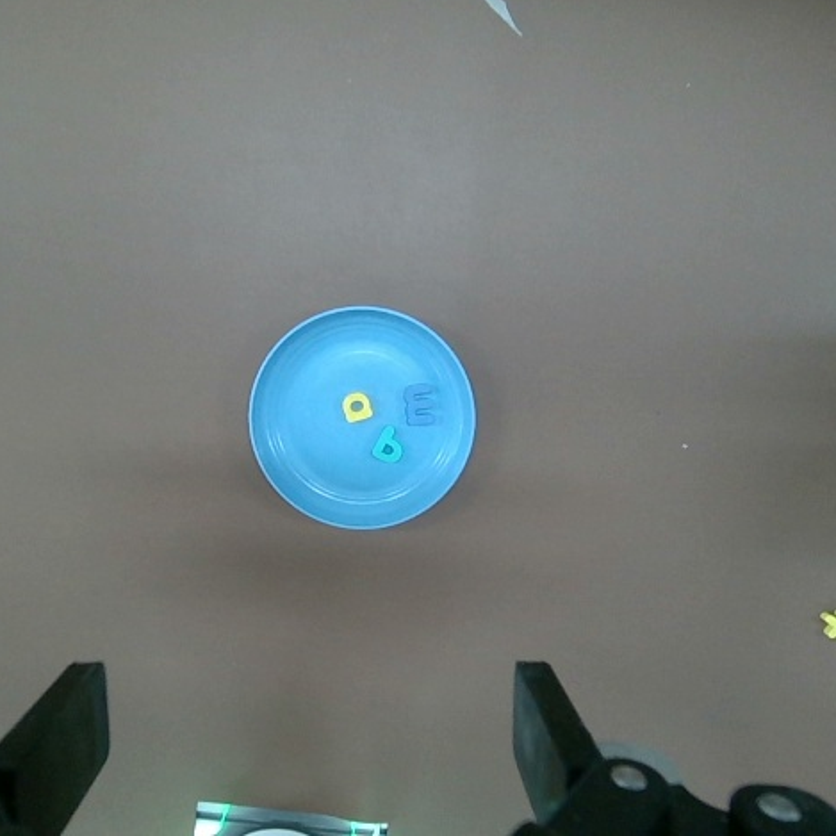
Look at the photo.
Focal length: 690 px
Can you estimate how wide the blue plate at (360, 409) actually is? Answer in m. About 0.196 metres
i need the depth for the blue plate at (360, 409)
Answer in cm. About 61.7 centimetres
